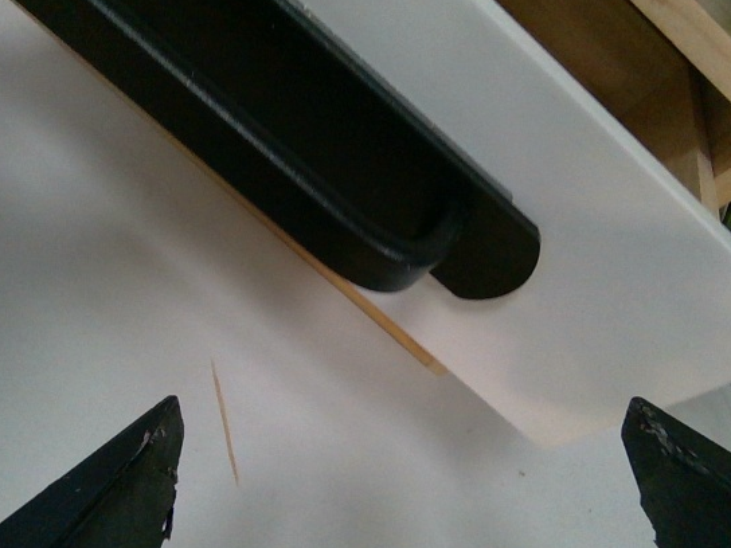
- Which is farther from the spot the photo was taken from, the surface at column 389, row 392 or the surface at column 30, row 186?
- It's the surface at column 389, row 392.
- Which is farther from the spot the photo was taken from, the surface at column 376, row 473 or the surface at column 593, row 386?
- It's the surface at column 376, row 473.
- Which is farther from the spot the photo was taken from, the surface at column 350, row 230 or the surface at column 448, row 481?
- It's the surface at column 448, row 481.
